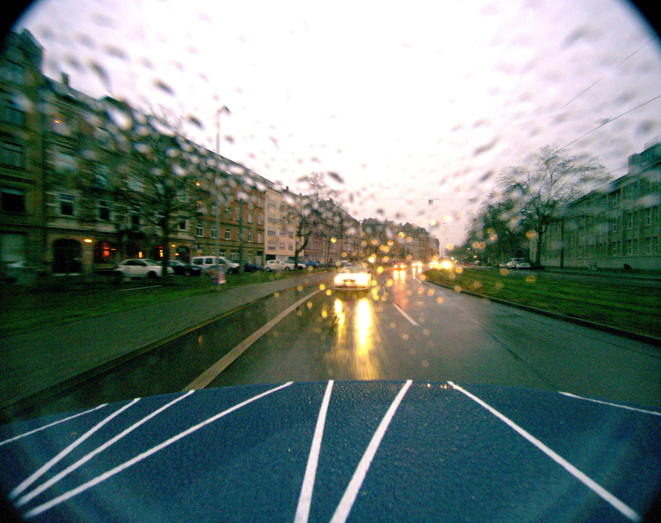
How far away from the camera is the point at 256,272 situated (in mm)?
23819

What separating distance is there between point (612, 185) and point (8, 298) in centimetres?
5913

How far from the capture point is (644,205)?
2833 centimetres

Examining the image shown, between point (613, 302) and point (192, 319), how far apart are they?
14.1m

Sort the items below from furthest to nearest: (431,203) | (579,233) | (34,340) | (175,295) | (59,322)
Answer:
(579,233), (431,203), (175,295), (59,322), (34,340)

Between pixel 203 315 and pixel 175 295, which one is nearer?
pixel 203 315

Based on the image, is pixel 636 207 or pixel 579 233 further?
pixel 579 233

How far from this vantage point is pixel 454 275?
21946 mm

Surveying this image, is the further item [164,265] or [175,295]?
[164,265]

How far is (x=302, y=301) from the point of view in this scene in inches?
391

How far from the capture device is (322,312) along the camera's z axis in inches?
312

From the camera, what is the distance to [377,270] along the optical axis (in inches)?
1602

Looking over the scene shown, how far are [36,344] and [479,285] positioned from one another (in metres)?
17.1

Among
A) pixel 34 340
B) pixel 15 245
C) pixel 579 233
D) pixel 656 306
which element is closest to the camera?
pixel 34 340

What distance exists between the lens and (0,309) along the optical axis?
23.5 feet

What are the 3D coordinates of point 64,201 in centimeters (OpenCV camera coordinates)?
(-2415, -567, 2101)

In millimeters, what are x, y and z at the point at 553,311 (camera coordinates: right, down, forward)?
(6422, 1372, 6721)

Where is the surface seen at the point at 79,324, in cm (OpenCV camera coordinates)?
(-640, 153, 589)

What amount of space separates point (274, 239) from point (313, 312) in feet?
133

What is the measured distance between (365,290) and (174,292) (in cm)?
963

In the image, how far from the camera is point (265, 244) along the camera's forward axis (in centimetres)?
4414

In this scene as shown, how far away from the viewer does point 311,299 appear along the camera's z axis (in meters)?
10.4

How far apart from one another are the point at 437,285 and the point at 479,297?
193 inches
